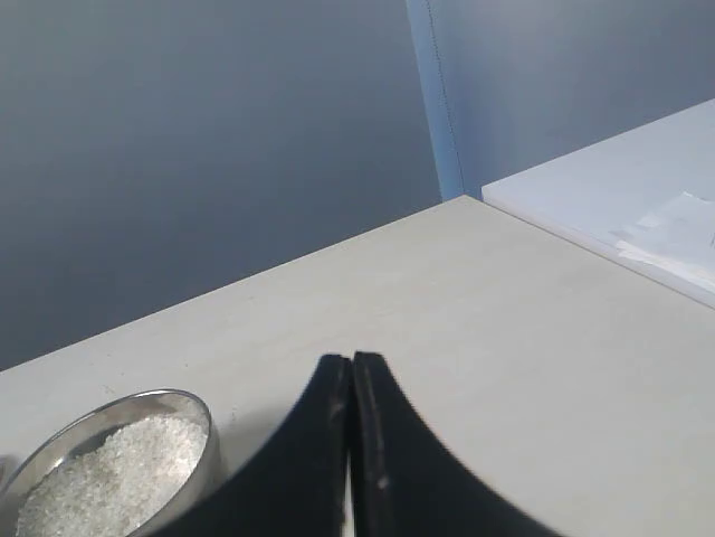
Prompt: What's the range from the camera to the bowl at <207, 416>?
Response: About 35.5 centimetres.

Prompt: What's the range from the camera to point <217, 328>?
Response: About 59.1 centimetres.

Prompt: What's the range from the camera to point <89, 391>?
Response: About 54.5 centimetres.

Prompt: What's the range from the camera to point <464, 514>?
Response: About 6.3 centimetres.

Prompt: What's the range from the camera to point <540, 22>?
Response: About 78.8 centimetres.

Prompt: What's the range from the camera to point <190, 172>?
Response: About 89.4 centimetres.

